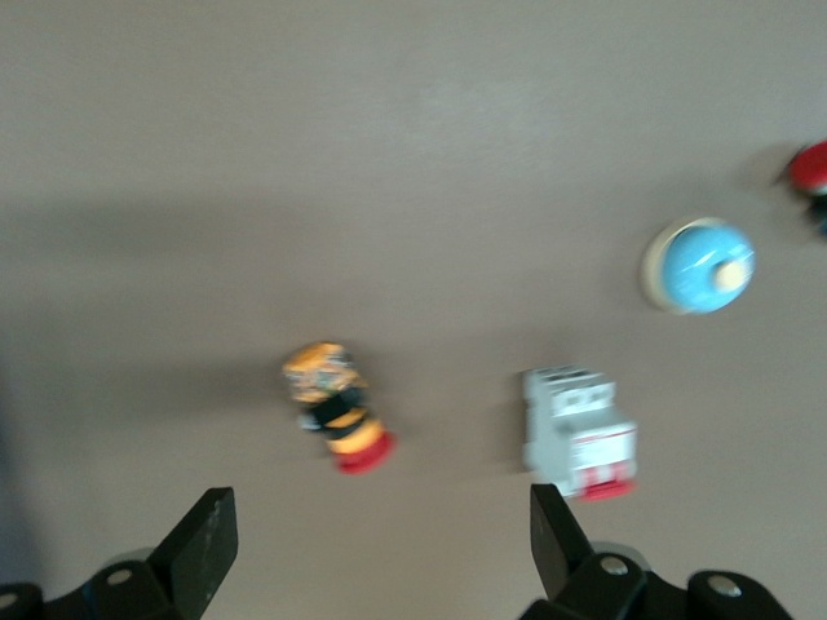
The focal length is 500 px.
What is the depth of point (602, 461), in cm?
29.4
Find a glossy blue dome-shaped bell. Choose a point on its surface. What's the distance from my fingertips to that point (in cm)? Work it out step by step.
Where the fingertips would meet: at (383, 494), depth ≈ 16.4 cm
Glossy blue dome-shaped bell: at (699, 264), depth ≈ 31.2 cm
Ahead = object depth − fingertip depth = 31.2 − 16.4 = 14.8 cm
Right of the fingertips ≈ 18.9 cm
Down from the fingertips ≈ -9.0 cm
Straight-line distance = √(ahead² + right² + down²) = √(14.8² + 18.9² + (-9.0)²) = 25.6 cm
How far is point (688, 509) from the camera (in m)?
0.411
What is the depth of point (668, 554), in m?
0.420
